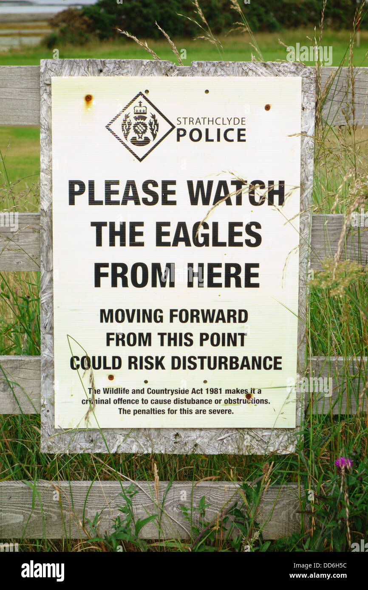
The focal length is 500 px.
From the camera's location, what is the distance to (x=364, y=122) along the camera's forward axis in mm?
2201

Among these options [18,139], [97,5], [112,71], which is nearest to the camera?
[112,71]

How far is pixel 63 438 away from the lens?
90.4 inches

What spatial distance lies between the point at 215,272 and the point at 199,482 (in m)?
0.96

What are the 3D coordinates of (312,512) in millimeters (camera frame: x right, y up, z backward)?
(545, -921, -2125)

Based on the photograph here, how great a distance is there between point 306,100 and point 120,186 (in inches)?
35.2

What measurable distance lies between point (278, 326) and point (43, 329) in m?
1.06

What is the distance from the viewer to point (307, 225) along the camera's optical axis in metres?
2.23

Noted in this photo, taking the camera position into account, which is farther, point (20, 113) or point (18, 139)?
point (18, 139)

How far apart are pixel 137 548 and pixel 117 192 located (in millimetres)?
1589

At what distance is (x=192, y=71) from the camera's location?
2174 millimetres

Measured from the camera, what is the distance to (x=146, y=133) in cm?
217

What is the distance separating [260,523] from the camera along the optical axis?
2.29 meters

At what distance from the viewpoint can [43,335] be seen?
89.2 inches

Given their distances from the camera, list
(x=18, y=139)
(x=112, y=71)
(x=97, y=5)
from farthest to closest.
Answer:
(x=97, y=5) → (x=18, y=139) → (x=112, y=71)

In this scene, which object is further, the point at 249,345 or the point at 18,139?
the point at 18,139

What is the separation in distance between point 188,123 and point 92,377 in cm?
120

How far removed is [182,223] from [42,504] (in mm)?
1429

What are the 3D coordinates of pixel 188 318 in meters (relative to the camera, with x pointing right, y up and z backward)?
(0.02, -0.11, -2.25)

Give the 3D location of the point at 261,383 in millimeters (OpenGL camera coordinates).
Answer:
(349, -399, -2270)

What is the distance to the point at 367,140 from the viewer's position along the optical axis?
7.37 feet

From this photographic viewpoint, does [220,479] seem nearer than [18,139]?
Yes

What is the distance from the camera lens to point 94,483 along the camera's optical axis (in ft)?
7.49
